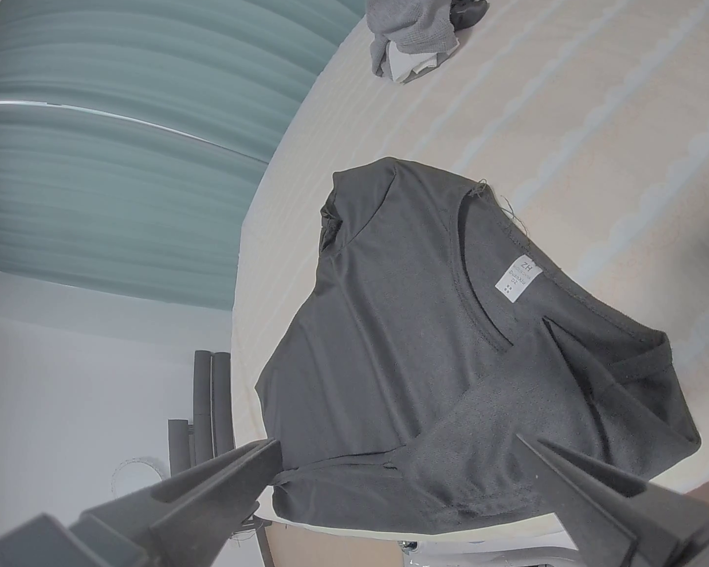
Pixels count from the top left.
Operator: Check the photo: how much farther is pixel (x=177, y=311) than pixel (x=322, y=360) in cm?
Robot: 186.9 cm.
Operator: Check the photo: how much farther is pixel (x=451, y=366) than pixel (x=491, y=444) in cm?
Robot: 5.1 cm.
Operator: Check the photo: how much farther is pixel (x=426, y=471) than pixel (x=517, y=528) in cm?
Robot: 6.5 cm.
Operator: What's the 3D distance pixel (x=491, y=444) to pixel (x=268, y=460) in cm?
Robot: 14.4 cm.
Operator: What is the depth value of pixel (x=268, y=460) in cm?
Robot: 7.9 cm.
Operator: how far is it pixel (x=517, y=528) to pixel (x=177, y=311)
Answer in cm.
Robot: 280.6 cm.
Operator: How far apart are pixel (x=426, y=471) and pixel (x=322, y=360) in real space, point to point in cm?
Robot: 22.2 cm.
